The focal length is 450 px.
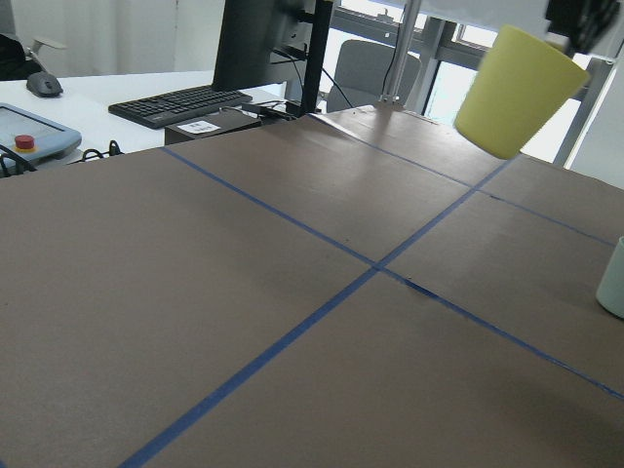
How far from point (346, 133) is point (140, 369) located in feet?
2.41

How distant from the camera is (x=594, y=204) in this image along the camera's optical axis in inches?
35.73

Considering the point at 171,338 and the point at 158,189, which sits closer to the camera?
the point at 171,338

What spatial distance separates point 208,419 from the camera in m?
0.32

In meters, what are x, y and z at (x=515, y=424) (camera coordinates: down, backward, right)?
(0.157, -0.376, 0.169)

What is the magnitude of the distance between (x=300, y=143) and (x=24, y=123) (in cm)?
52.4

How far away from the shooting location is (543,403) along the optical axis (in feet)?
1.32

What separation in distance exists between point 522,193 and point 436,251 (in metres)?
0.37

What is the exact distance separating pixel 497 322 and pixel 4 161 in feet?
2.17

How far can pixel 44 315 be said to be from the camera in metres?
0.37

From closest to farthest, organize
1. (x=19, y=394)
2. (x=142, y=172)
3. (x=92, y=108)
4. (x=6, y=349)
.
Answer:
(x=19, y=394) < (x=6, y=349) < (x=142, y=172) < (x=92, y=108)

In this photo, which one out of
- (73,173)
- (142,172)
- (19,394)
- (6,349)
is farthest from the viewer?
(142,172)

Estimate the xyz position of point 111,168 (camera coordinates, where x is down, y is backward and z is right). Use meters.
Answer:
(-0.092, -0.616, -0.273)

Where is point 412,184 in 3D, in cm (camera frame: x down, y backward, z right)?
(-9.0, -79.4, 17.7)

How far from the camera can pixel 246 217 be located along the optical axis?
0.58m

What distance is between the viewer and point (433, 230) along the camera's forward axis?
65.8cm

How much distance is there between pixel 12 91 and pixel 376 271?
1009 millimetres

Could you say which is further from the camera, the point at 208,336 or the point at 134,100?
the point at 134,100

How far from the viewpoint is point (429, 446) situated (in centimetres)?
34.1

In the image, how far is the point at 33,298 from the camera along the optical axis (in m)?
0.39

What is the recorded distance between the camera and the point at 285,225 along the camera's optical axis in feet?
1.91

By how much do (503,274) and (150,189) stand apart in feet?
1.55

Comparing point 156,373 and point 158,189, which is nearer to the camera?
point 156,373
